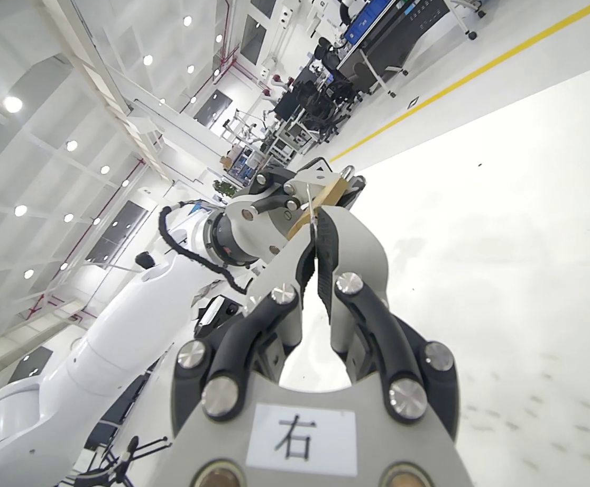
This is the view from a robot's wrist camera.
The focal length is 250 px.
How far does the point at [236, 119] lie from the point of view of this shot? A rough figure will do. Tell me briefly.
About 20 ft from the camera.
Give me the range from the camera to the point at [430, 48]. A rough figure will do. Answer in a sentence.
The depth is 8 ft.
Check which of the point at [545, 29] and the point at [179, 165] is farther from the camera. Answer in a sentence.
That would be the point at [179, 165].
Ranking the point at [410, 28] and the point at [407, 321] by distance from the camera, which comes out farther? Answer in a sentence.
I think the point at [410, 28].
I want to know how far the point at [179, 165] is from the point at [407, 321]. A rough figure will do. Answer in a sentence.
My estimate is 22 ft.
Are the camera and the point at [93, 244] more than 9.1 ft apart?
yep
distance the point at [410, 28] and the point at [236, 119]
A rough figure will do. Tell me briefly.
~15 ft
